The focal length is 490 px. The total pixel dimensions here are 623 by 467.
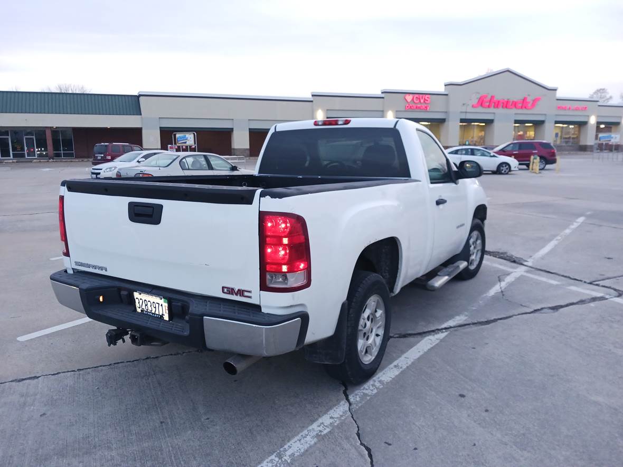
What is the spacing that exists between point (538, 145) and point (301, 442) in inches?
1263

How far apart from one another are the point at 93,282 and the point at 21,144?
162 ft

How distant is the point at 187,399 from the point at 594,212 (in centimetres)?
1249

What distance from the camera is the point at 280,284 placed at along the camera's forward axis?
290 centimetres

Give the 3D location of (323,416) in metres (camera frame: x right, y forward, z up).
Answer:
(0.09, 3.37, -1.26)

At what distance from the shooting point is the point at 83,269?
3754 mm

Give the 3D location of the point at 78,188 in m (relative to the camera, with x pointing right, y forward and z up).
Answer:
(-1.73, 3.65, 0.33)

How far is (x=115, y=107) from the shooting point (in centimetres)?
4353

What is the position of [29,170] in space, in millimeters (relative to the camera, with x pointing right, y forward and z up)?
(-18741, 32656, 4180)

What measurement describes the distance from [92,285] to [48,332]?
1.76m

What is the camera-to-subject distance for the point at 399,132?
15.3ft

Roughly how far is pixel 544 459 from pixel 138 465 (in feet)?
7.82

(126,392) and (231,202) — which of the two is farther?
(126,392)

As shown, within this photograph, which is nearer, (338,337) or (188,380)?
(338,337)

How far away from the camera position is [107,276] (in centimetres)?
361

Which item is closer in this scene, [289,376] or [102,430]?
[102,430]

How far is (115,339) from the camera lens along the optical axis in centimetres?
367

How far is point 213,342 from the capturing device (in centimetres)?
297

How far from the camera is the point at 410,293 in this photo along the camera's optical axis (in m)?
6.04

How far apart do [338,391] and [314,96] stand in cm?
4553

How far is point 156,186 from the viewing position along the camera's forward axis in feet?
10.3
